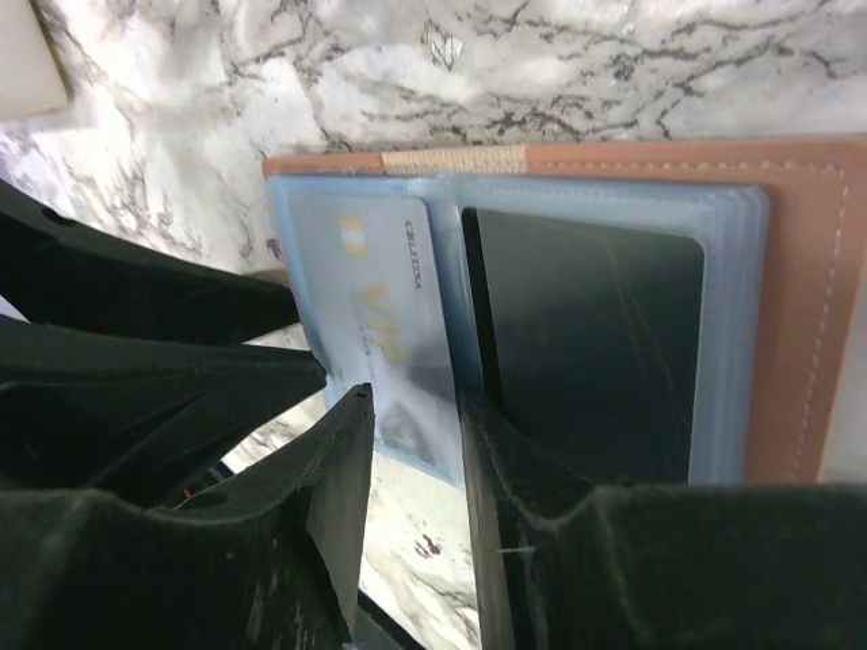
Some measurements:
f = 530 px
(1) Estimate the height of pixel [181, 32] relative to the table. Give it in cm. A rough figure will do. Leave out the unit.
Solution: 0
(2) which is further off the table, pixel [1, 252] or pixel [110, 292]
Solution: pixel [1, 252]
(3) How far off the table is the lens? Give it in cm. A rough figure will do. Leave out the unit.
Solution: 10
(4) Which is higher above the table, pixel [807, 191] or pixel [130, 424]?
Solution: pixel [130, 424]
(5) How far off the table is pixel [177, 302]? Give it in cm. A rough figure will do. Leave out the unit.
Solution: 4
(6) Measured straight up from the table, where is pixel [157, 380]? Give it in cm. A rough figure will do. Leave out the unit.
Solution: 7
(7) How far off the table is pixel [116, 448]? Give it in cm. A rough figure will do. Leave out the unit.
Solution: 8
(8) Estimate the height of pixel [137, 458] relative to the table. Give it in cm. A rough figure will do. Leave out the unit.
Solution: 8
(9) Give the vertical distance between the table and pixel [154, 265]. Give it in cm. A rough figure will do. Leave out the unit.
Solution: 5
